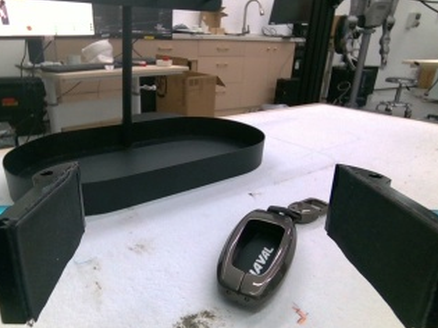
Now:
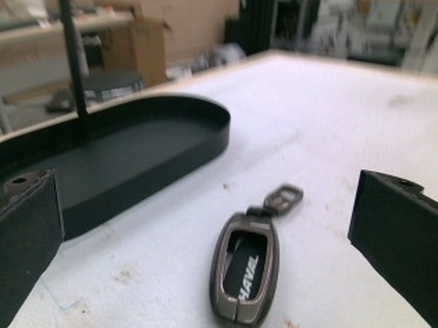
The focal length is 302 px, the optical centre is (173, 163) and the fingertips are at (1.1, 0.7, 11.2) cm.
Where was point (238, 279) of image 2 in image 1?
[249, 261]
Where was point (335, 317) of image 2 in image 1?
[350, 312]
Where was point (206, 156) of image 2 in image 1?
[237, 170]
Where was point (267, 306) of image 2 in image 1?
[274, 286]
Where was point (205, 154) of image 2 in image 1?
[235, 168]
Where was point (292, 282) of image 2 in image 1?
[307, 277]
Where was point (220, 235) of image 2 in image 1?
[236, 225]
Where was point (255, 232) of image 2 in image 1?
[271, 223]
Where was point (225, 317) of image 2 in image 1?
[229, 286]
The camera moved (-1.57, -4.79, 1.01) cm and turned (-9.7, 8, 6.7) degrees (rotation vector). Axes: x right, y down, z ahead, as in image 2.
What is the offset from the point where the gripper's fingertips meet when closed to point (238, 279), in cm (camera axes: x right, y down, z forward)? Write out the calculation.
Same point in image 1: (249, 261)
Lens distortion: small
Corrected for the turn = (249, 261) rotated by (9.7, -8, -6.7) degrees = (211, 199)
Shift in y = 199 - 279 = -80 px
Pixels from centre = 199 - 163 = 36 px
Depth = (focal length * move down - pixels from centre * move ahead) / shift = (302 * (-4.79) - 36 * 1.01) / (-80) = (-1446.58 - 36.36) / (-80) = -1482.94 / (-80) = 18.5 cm
Right of the camera = (x - centre x) * depth / focal length = (238 - 173) * 18.5 / 302 = 4.0 cm
Down from the camera = (y - centre y) * depth / focal length = (279 - 163) * 18.5 / 302 = 7.1 cm
From the fingertips = (right, down, depth) - fingertips = (4.0, 7.1, 18.5) - (1.1, 0.7, 11.2) = (2.9, 6.4, 7.3) cm
Would the fingertips close on that exact spot? no
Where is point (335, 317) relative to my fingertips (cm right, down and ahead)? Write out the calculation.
Same point in image 1: (350, 312)
Lens distortion: small
Corrected for the turn = (350, 312) rotated by (9.7, -8, -6.7) degrees = (300, 229)
Shift in y = 229 - 317 = -88 px
Pixels from centre = 229 - 163 = 66 px
Depth = (focal length * move down - pixels from centre * move ahead) / shift = (302 * (-4.79) - 66 * 1.01) / (-88) = (-1446.58 - 66.66) / (-88) = -1513.24 / (-88) = 17.2 cm
Right of the camera ~ 9.3 cm
Down from the camera ~ 8.9 cm
From the fingertips = (right, down, depth) - fingertips = (9.3, 8.9, 17.2) - (1.1, 0.7, 11.2) = (8.2, 8.2, 6.0) cm
Would the fingertips close on that exact spot? no
